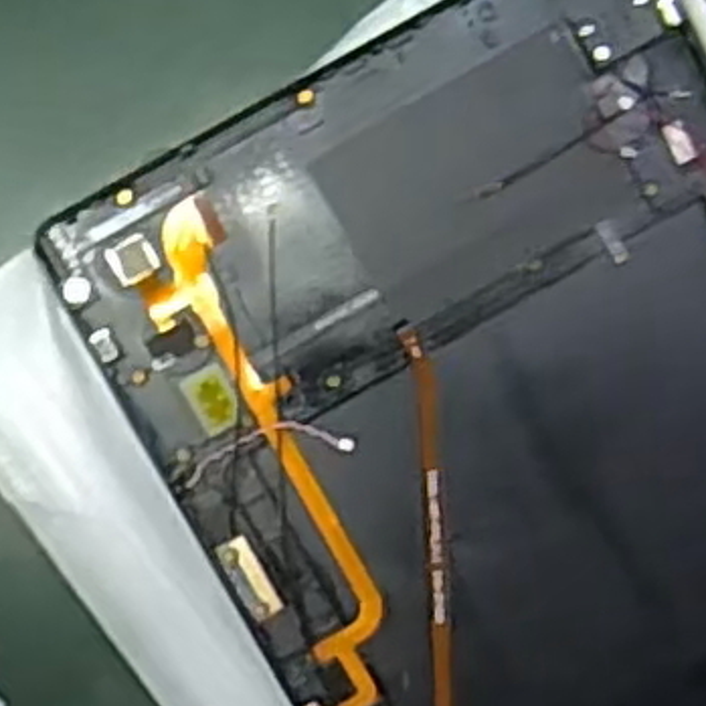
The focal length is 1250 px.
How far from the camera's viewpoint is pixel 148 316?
0.28 metres

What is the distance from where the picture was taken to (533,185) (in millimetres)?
293

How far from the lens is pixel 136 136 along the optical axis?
0.29 m

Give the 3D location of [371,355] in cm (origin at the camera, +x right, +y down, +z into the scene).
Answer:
(0.4, 0.1, 29.1)

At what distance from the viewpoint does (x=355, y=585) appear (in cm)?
29.4

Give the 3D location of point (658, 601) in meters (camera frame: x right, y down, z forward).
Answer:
(0.072, 0.059, 0.297)

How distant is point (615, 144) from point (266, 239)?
84 mm

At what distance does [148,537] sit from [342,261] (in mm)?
77

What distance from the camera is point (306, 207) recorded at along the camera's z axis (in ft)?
0.94

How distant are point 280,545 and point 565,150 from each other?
11.3 centimetres

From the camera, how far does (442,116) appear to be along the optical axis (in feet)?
0.95

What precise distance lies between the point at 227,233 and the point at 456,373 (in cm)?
6.2

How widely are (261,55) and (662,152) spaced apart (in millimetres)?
96

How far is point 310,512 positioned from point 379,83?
100 mm

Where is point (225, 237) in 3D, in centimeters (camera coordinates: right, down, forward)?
(-2.9, -2.6, 28.5)

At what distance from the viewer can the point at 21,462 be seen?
282mm

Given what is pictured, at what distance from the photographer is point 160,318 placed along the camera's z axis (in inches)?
11.20

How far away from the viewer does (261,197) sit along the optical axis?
0.937 feet
